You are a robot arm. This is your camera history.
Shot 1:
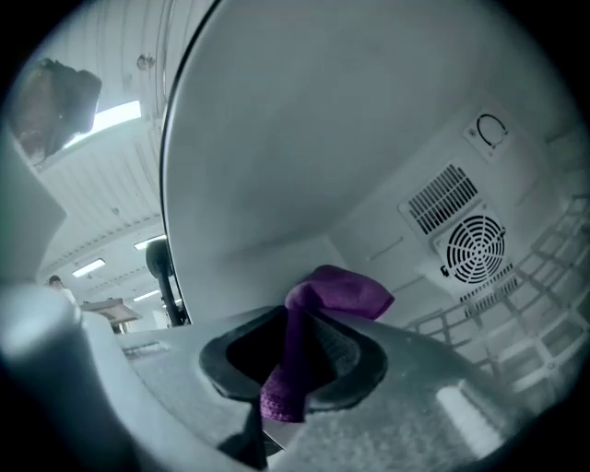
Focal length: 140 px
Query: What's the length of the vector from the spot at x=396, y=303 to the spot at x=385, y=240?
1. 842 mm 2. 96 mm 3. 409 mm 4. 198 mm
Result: 2
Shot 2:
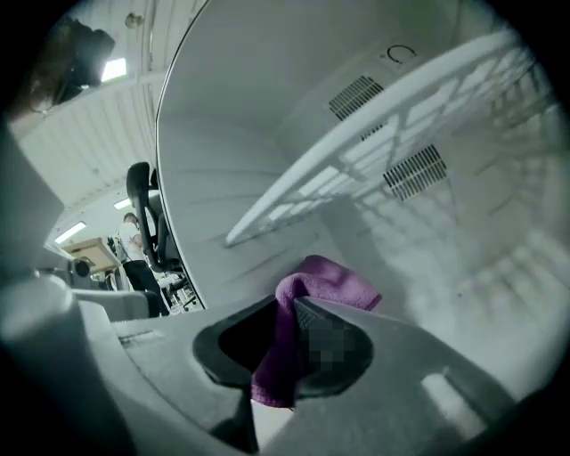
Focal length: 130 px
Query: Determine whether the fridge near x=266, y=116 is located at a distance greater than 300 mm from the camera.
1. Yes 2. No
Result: 2
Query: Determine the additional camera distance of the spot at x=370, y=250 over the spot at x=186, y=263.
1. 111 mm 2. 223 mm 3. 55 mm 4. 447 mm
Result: 1
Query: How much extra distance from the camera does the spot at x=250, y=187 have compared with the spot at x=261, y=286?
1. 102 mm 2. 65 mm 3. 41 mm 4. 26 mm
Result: 3
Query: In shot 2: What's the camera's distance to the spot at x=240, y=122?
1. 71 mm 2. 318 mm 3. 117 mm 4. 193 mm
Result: 4
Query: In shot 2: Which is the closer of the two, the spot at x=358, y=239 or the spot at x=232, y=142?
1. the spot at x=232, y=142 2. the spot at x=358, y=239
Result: 1
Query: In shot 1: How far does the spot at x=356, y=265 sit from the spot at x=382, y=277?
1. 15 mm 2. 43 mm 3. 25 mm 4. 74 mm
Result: 2
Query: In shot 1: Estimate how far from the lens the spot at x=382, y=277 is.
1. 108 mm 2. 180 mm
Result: 2
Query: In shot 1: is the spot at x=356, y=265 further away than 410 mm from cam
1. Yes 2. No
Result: 2
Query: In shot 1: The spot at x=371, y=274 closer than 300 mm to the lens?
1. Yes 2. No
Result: 1
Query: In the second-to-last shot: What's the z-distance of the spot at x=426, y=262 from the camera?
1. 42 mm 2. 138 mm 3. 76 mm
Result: 2
